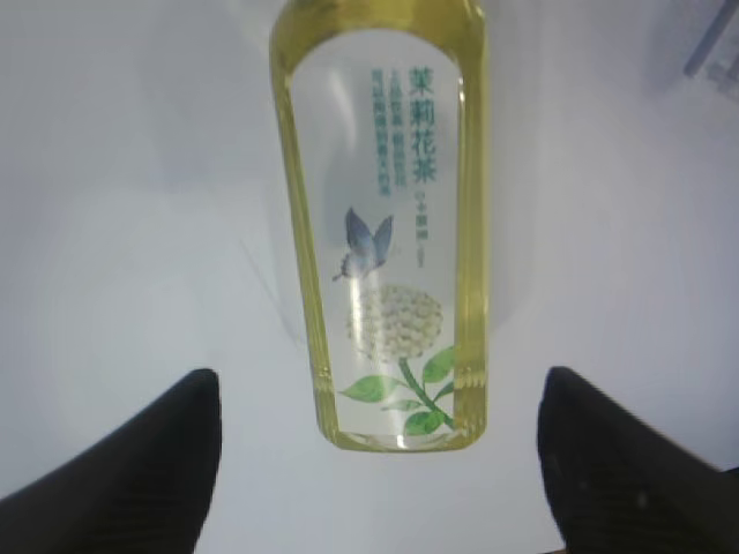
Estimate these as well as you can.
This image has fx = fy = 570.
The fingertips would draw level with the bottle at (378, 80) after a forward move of 4.7 centimetres.
